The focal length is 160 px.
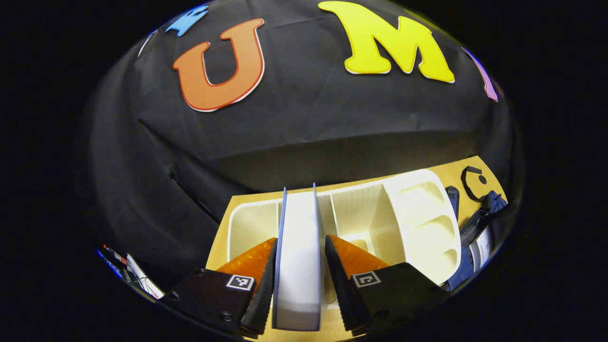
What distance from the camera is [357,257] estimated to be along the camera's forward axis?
0.09 metres

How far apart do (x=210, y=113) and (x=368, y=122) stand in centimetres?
40.4

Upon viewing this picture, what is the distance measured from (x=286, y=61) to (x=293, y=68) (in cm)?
2.6

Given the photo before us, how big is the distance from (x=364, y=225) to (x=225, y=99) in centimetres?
46.6

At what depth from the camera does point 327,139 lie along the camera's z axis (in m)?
0.35

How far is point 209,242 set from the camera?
0.57 metres

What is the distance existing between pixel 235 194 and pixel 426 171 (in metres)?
0.60

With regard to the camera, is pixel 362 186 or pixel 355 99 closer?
pixel 362 186

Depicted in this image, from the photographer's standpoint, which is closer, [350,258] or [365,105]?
[350,258]

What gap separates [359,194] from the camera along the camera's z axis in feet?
0.71

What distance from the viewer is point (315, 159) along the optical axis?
397mm

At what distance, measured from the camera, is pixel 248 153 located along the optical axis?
15.60 inches

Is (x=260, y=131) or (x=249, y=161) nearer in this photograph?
(x=260, y=131)

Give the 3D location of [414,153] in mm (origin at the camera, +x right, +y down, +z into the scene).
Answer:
(332, -67, 353)

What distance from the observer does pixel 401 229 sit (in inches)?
6.23

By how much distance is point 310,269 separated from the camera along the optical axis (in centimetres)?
8.3

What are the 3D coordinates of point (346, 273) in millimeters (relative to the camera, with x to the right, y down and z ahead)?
(26, 68, 68)
